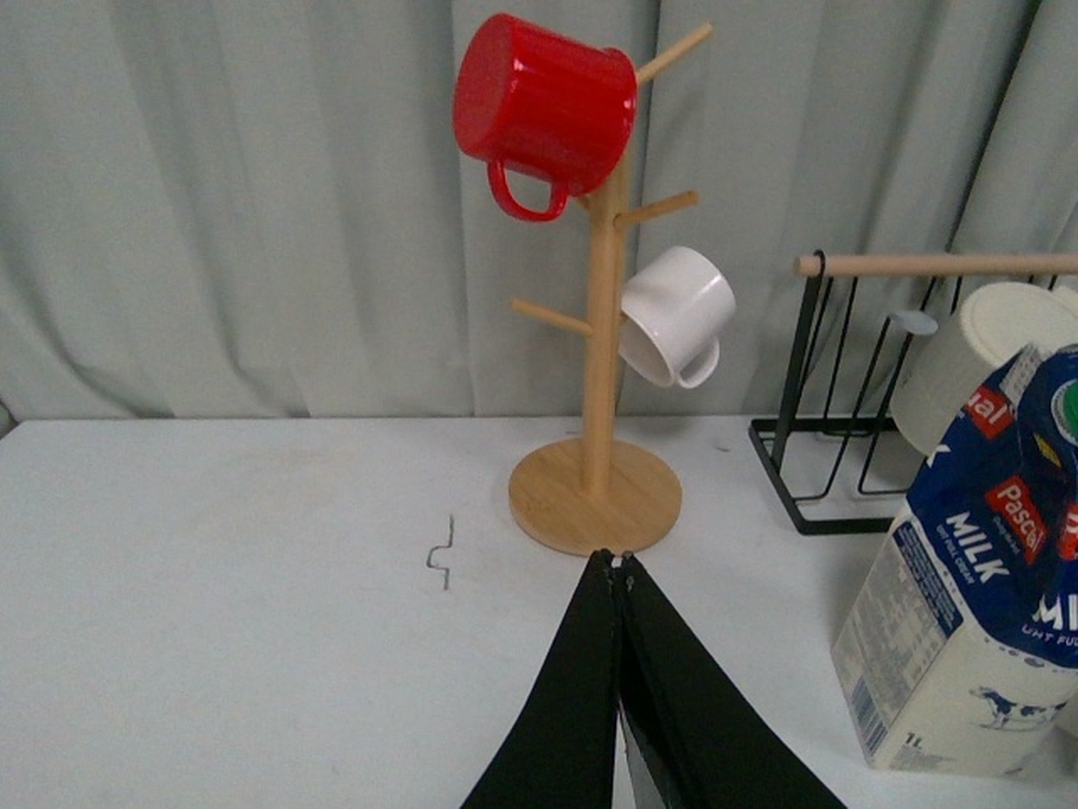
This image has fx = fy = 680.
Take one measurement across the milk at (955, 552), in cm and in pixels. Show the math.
True size ≈ 16.6 cm
Edge pixels: (955, 418), (955, 772)
Size in the image = 772 - 418 = 354 px
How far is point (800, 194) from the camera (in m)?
0.465
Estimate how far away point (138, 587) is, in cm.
42.3
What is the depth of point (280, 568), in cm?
43.7
